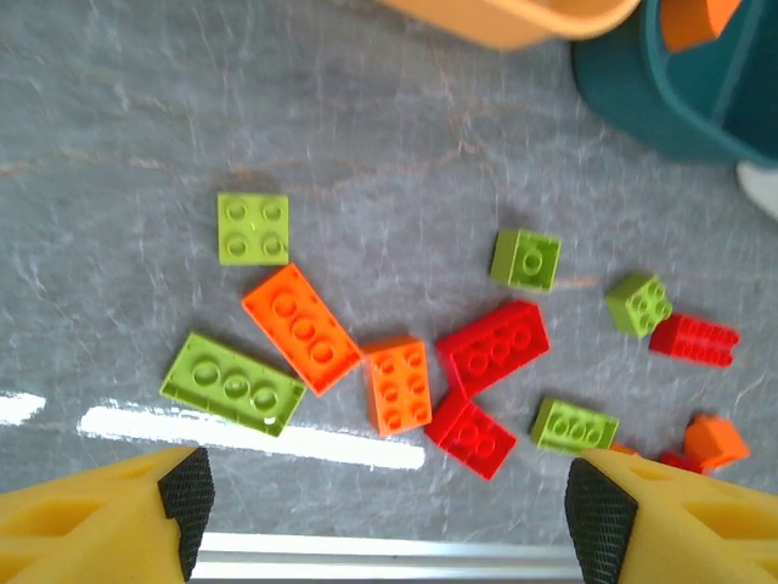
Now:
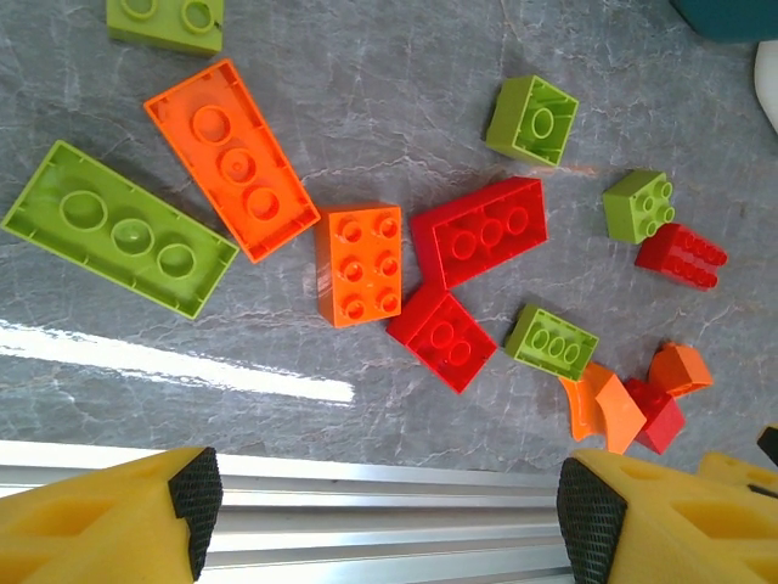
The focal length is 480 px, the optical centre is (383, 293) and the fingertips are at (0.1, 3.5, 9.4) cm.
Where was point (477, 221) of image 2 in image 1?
[487, 342]
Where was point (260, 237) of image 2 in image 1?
[321, 376]
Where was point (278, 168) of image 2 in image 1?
[331, 327]
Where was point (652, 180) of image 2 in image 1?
[644, 284]
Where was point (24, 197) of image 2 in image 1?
[172, 371]
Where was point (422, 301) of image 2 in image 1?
[450, 407]
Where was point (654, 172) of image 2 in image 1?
[648, 274]
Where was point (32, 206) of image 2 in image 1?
[176, 376]
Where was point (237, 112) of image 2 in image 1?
[301, 295]
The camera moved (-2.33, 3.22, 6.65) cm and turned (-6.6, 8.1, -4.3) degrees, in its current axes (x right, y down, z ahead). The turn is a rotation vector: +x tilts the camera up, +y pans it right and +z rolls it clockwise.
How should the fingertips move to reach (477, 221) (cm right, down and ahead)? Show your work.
Match in image 1: (487, 342)
Lens distortion: small
With the camera's turn undone = (487, 342) rotated by (6.6, -8.1, 4.3) degrees = (415, 291)
Parallax in y = 291 − 221 = 70 px
Pixels from centre = 291 − 293 = -2 px
Depth = (focal length × move down − pixels from centre × move ahead) / parallax = (480 × 3.22 − (-2) × 6.65) / 70 = (1545.6 − (-13.3)) / 70 = 1558.9 / 70 = 22.3 cm
Right of the camera = (x − centre x) × depth / focal length = (477 − 383) × 22.3 / 480 = 4.4 cm
Down from the camera = (y − centre y) × depth / focal length = (221 − 293) × 22.3 / 480 = -3.3 cm
From the fingertips = (right, down, depth) − fingertips = (4.4, -3.3, 22.3) − (0.1, 3.5, 9.4) = (4.3, -6.8, 12.9) cm
Would closing now pinch that exact spot? no
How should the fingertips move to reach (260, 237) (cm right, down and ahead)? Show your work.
Match in image 1: (321, 376)
Lens distortion: small
With the camera's turn undone = (321, 376) rotated by (6.6, -8.1, 4.3) degrees = (247, 314)
Parallax in y = 314 − 237 = 77 px
Pixels from centre = 314 − 293 = 21 px
Depth = (focal length × move down − pixels from centre × move ahead) / parallax = (480 × 3.22 − 21 × 6.65) / 77 = (1545.6 − 139.65) / 77 = 1405.95 / 77 = 18.3 cm
Right of the camera = (x − centre x) × depth / focal length = (260 − 383) × 18.3 / 480 = -4.7 cm
Down from the camera = (y − centre y) × depth / focal length = (237 − 293) × 18.3 / 480 = -2.1 cm
From the fingertips = (right, down, depth) − fingertips = (-4.7, -2.1, 18.3) − (0.1, 3.5, 9.4) = (-4.8, -5.6, 8.9) cm
Would closing now pinch that exact spot? no
